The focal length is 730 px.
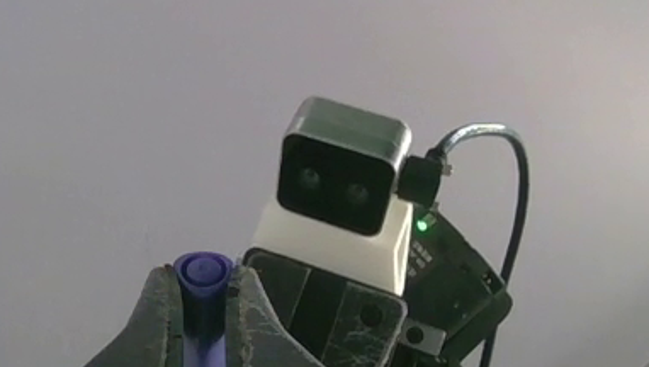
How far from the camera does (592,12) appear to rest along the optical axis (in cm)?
73.4

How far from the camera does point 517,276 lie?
0.759 metres

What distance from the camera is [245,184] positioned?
723 mm

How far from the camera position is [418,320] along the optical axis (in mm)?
330

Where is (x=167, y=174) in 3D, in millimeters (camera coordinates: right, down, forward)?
(-158, -9, 714)

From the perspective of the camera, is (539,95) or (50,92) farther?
(539,95)

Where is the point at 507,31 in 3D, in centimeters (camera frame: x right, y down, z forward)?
(16.9, -14.4, 72.9)

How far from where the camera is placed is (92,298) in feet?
2.367

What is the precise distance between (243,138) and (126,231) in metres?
0.151

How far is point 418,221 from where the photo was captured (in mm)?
339

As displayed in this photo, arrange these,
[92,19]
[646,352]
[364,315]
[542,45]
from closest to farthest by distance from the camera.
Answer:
[364,315] → [92,19] → [542,45] → [646,352]

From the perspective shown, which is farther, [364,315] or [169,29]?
[169,29]

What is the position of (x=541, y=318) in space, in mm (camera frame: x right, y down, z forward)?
(212, 136, 768)

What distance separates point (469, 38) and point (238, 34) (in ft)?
0.723

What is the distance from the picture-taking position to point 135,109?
2.307 ft

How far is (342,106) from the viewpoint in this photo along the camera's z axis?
0.268 m

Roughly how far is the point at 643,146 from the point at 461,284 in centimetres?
49.3

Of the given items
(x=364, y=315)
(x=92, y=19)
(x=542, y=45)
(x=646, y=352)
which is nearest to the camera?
(x=364, y=315)

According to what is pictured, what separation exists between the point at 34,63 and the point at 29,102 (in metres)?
0.039

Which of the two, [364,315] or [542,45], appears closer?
[364,315]

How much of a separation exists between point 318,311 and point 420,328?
9.0 cm

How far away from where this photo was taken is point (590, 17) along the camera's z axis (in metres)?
0.735

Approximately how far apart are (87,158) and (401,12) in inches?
13.26
